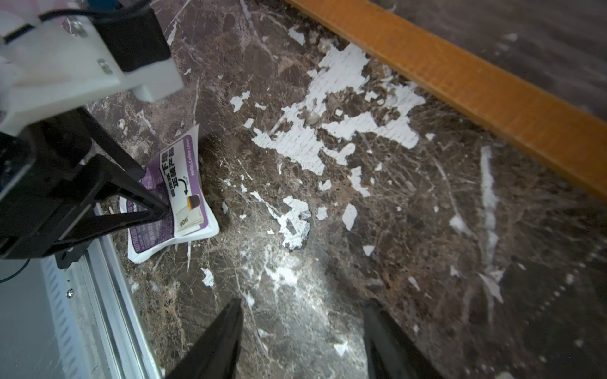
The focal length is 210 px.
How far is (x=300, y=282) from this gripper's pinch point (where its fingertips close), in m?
0.051

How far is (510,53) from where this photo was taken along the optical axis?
116 millimetres

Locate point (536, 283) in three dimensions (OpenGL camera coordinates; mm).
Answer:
(113, -42, -102)

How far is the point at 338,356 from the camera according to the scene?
131mm

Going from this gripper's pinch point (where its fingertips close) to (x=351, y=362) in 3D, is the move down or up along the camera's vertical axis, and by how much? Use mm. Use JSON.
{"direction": "down", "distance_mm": 47}

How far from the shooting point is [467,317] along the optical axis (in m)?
0.110

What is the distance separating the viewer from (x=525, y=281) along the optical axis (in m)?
0.103

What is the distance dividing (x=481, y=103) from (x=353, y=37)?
3.12 inches

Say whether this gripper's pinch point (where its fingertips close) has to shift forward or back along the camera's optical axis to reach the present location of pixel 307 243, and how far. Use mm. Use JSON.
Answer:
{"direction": "forward", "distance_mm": 52}

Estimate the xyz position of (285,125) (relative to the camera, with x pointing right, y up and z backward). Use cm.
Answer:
(-1.2, 4.7, -16.5)

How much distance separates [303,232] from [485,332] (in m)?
0.107

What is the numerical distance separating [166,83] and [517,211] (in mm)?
209

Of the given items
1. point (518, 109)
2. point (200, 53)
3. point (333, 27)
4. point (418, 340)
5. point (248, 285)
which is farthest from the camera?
point (200, 53)

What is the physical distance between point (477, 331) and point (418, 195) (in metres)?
0.069

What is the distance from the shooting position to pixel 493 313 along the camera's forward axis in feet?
0.349

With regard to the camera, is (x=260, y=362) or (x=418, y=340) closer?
(x=418, y=340)

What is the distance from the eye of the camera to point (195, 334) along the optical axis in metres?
0.175

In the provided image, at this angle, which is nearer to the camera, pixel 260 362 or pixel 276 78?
pixel 260 362

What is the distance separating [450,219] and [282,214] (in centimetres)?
10.4

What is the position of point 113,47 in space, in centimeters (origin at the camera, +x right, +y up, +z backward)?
(-9.7, 6.9, -11.0)

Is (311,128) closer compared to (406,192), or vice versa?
(406,192)

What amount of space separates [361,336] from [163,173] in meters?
0.201

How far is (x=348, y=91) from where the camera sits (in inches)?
5.88

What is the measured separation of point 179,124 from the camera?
0.699 feet

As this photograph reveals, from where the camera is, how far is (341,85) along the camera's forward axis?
15.2cm

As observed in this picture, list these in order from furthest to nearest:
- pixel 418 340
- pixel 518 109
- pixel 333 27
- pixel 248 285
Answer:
pixel 248 285 > pixel 333 27 > pixel 418 340 > pixel 518 109

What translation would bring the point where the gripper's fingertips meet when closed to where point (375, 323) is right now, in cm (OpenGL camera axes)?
(2.7, 0.3, 1.5)
